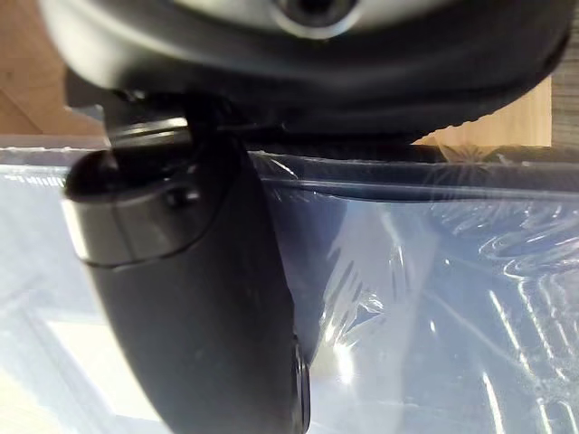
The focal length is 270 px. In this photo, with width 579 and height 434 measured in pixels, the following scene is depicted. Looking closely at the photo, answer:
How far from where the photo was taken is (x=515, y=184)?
0.07m

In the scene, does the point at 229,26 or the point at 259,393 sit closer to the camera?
the point at 229,26

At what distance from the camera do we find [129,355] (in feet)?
0.17

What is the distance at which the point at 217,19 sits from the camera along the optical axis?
3.6 centimetres

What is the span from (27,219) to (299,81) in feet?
0.34

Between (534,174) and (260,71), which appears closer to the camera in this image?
(260,71)

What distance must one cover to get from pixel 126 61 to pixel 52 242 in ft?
0.28

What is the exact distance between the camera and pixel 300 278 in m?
0.09

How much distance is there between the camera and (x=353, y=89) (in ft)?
0.14

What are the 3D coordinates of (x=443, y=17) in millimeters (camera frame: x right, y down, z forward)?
(19, -27, 35)

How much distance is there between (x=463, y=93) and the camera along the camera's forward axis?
0.05m

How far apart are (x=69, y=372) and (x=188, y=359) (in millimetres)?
151

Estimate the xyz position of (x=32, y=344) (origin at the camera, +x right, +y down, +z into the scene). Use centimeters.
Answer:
(-14.3, 6.6, 14.5)

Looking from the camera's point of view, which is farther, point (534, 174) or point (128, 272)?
point (534, 174)

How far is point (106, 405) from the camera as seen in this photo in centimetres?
15.4

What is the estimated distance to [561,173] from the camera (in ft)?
0.22

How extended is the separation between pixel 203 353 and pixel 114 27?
52mm

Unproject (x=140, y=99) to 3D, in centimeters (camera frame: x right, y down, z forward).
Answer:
(-2.4, -1.9, 4.3)

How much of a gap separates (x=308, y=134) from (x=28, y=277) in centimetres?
11.6

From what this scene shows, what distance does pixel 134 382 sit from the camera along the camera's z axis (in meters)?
0.13

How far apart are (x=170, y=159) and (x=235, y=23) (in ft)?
0.07
